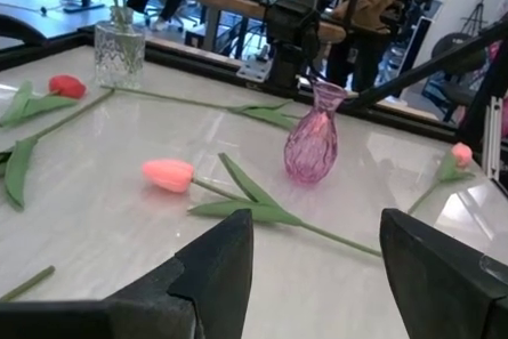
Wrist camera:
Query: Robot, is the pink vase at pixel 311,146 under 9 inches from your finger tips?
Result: No.
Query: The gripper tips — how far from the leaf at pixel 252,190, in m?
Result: About 0.243 metres.
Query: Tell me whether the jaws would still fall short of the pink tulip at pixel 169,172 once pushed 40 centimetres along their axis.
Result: No.
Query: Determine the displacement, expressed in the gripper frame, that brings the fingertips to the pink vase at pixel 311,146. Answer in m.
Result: Right by 0.019 metres / down by 0.065 metres / forward by 0.289 metres.
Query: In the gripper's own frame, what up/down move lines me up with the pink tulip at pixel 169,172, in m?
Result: Down by 0.068 metres.
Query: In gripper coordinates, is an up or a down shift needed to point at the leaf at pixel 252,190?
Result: Down.
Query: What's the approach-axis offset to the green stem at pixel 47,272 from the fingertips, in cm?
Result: About 10.3 centimetres.
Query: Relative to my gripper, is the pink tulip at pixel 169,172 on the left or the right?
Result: Left.
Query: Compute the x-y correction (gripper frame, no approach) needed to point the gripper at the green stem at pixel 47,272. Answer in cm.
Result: Left by 16.5 centimetres / down by 9.3 centimetres.
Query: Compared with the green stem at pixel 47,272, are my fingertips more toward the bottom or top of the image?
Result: Top.
